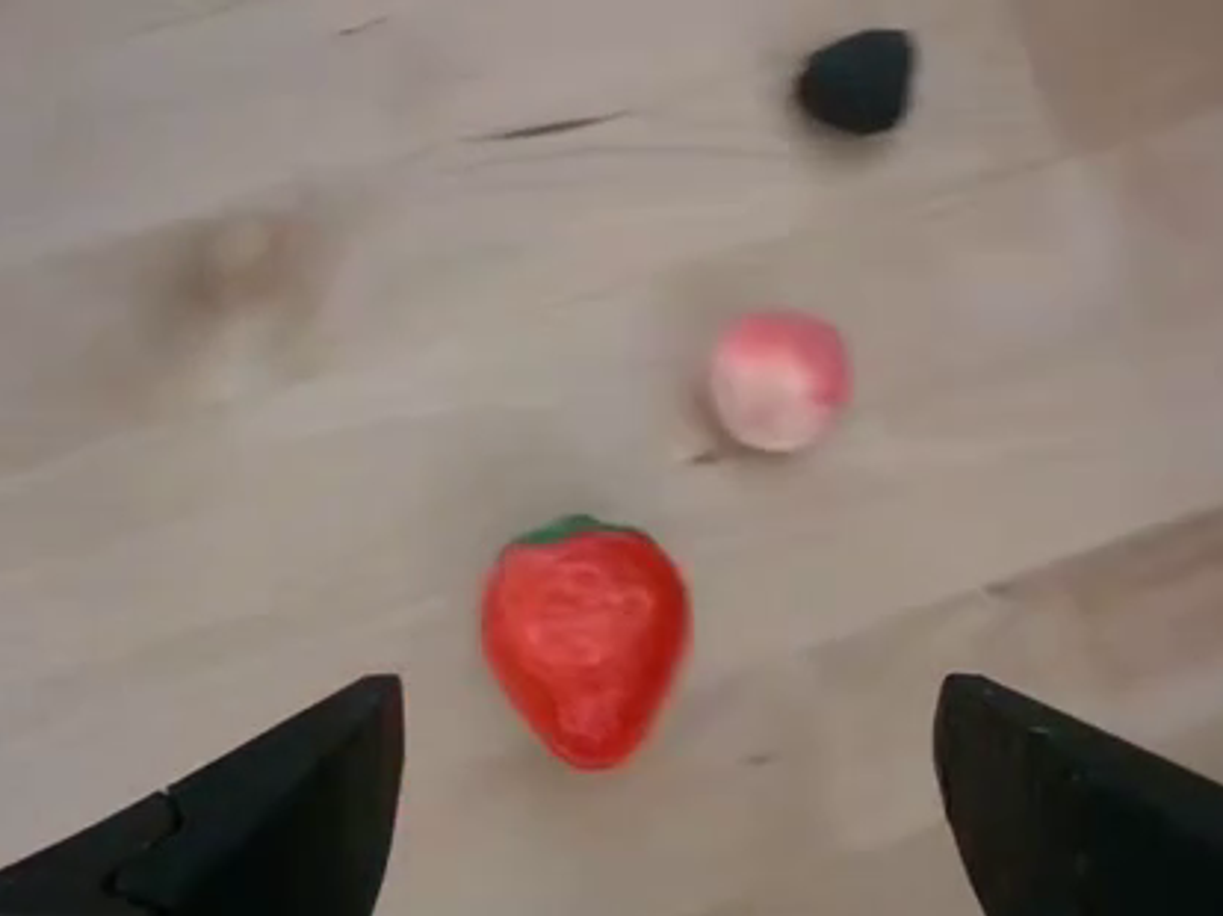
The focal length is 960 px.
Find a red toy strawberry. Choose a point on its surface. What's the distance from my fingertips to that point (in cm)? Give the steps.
Where the fingertips would meet: at (649, 708), depth: about 11.0 cm
Red toy strawberry: at (589, 601), depth: about 17.8 cm
Forward = object depth - fingertip depth = 17.8 - 11.0 = 6.8 cm
Right of the fingertips: about -0.5 cm
Down from the fingertips: about -0.8 cm
Distance = sqrt(forward^2 + right^2 + down^2) = sqrt(6.8^2 + (-0.5)^2 + (-0.8)^2) = 6.9 cm
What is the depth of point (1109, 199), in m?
0.239
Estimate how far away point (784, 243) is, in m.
0.231
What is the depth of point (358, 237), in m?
0.223
